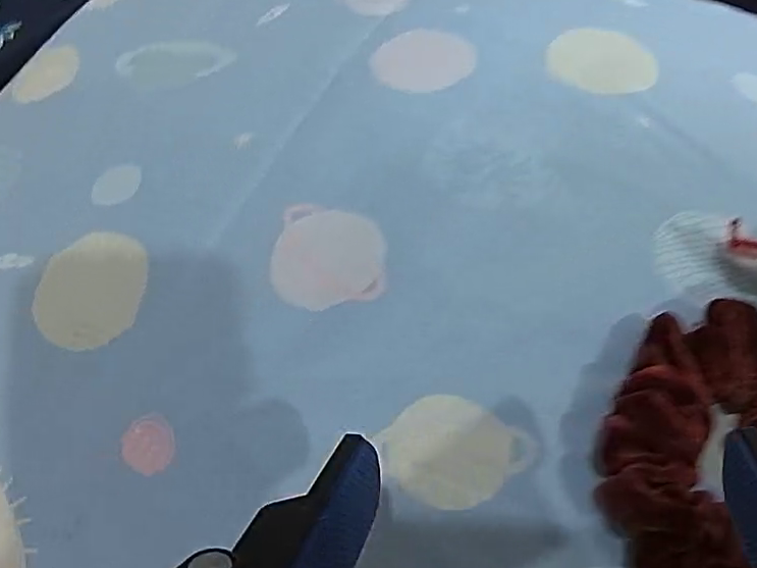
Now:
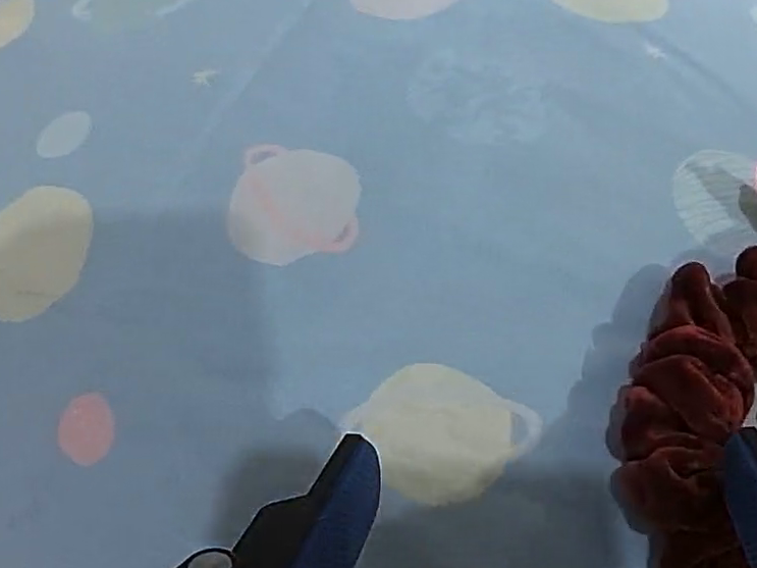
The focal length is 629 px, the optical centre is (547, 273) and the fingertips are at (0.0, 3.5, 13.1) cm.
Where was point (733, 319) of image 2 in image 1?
[699, 360]
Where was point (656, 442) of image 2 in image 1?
[627, 461]
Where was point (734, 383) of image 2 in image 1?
[696, 414]
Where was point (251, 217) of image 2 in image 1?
[291, 268]
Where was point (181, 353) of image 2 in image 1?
[231, 384]
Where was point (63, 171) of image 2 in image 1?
[117, 218]
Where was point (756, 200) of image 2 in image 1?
[727, 256]
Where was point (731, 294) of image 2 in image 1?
[697, 339]
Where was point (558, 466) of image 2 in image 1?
[550, 480]
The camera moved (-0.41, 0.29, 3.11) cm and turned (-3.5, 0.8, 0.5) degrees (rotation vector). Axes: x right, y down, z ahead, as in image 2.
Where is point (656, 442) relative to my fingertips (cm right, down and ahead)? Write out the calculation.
Match in image 1: (627, 461)
Lens distortion: small
Without the rotation = (627, 461) rotated by (3.5, -0.8, -0.5) degrees = (618, 419)
Parallax in x = 618 - 656 = -38 px
Pixels from centre = 618 - 547 = 71 px
Depth = (focal length * move right - pixels from centre * move ahead) / parallax = (629 * (-0.41) - 71 * 3.11) / (-38) = (-257.89 - 220.81) / (-38) = -478.7 / (-38) = 12.6 cm
Right of the camera ~ 2.3 cm
Down from the camera ~ 3.5 cm
Offset = (right, down, depth) - fingertips = (2.3, 3.5, 12.6) - (0.0, 3.5, 13.1) = (2.3, 0.0, -0.5) cm
Between the fingers? maybe
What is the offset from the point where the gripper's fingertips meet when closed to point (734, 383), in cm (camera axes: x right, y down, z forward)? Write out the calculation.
Match in image 1: (696, 414)
Lens distortion: small
Without the rotation = (696, 414) rotated by (3.5, -0.8, -0.5) degrees = (686, 373)
Parallax in x = 686 - 734 = -48 px
Pixels from centre = 686 - 547 = 139 px
Depth = (focal length * move right - pixels from centre * move ahead) / parallax = (629 * (-0.41) - 139 * 3.11) / (-48) = (-257.89 - 432.29) / (-48) = -690.18 / (-48) = 14.4 cm
Right of the camera ~ 4.5 cm
Down from the camera ~ 2.6 cm
Offset = (right, down, depth) - fingertips = (4.5, 2.6, 14.4) - (0.0, 3.5, 13.1) = (4.5, -0.9, 1.3) cm
Between the fingers? maybe
